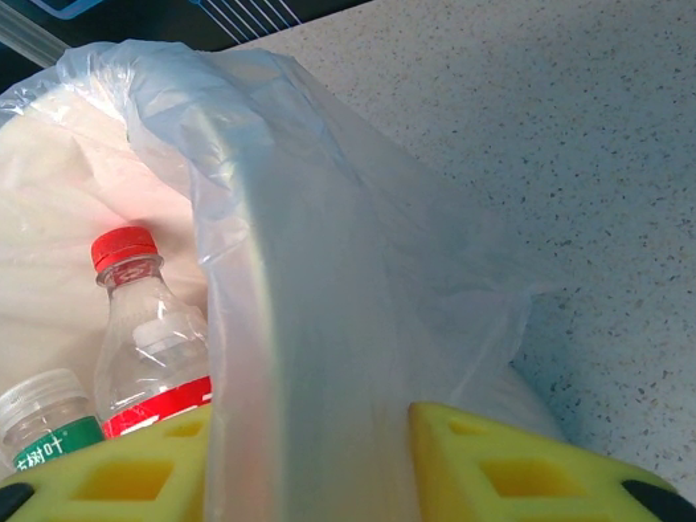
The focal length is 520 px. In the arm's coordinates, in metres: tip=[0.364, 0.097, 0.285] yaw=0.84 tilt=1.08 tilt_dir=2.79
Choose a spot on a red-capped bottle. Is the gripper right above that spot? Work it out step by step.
Red-capped bottle: at (150, 323)
Going straight down, the gripper lands at: (602, 486)
Gap right in the picture ≈ -0.130 m
Gap up in the picture ≈ 0.062 m
Picture right, in the arm's axes = (cos(yaw), sin(yaw)) = (cos(0.84), sin(0.84)) = (0.667, 0.745)
Picture up, in the arm's axes = (-sin(yaw), cos(yaw)) = (-0.745, 0.667)
Move = gap right × picture right + gap up × picture up = -0.130 × (0.667, 0.745) + 0.062 × (-0.745, 0.667) = (-0.133, -0.055) m
Target = tip + move = (0.364, 0.097) + (-0.133, -0.055) = (0.231, 0.042) m
Distance to move = √((-0.133)² + (-0.055)²) = 0.144 m
Lined up (within 0.02 m)? 0.144 ≥ 0.02, so no
